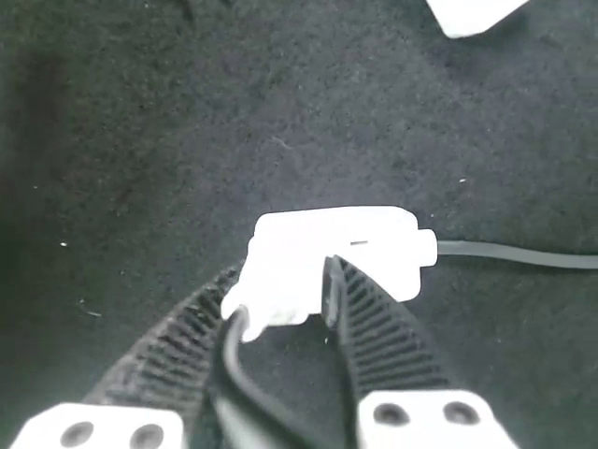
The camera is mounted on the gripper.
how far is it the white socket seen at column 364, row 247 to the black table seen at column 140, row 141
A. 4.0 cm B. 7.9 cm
B
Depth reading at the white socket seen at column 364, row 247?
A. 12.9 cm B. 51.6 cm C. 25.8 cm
A
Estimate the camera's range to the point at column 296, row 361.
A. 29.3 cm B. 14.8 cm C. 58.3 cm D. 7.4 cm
B
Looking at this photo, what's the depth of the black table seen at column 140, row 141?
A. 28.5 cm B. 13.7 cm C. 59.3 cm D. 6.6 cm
B
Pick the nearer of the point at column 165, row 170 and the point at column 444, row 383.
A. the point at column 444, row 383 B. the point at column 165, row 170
A
